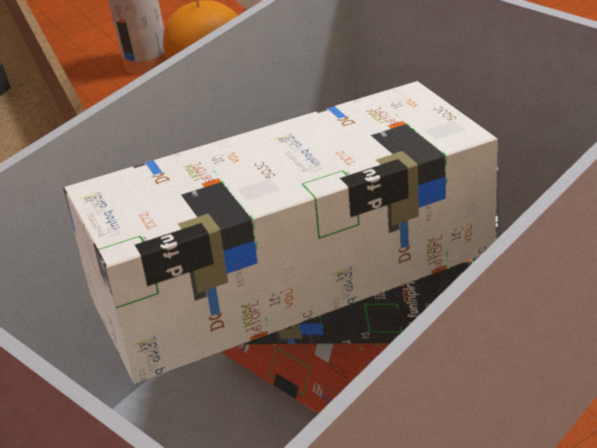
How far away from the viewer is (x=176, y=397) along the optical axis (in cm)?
70.1

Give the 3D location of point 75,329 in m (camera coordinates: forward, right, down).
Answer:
(0.641, -0.141, 0.067)

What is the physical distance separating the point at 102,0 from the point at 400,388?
0.85m

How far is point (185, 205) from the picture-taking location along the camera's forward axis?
0.49 meters

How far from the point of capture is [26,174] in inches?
22.20

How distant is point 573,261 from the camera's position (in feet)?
1.76

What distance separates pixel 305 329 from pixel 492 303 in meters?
0.16

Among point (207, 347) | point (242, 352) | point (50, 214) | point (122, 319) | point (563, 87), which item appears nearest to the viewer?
point (122, 319)

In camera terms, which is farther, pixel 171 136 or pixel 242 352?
pixel 242 352

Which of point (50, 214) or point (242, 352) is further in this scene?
point (242, 352)

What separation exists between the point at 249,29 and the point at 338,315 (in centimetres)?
19.8

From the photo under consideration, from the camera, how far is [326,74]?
29.10 inches

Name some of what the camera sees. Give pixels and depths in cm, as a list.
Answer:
- box (282,224): 48.3 cm

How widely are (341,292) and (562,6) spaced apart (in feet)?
2.12

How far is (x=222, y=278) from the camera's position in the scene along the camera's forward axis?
483 millimetres

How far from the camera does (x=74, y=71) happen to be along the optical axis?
3.461 feet

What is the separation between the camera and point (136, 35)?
100.7 cm

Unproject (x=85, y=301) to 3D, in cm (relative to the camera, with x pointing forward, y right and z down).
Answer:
(63.8, -13.4, 4.9)
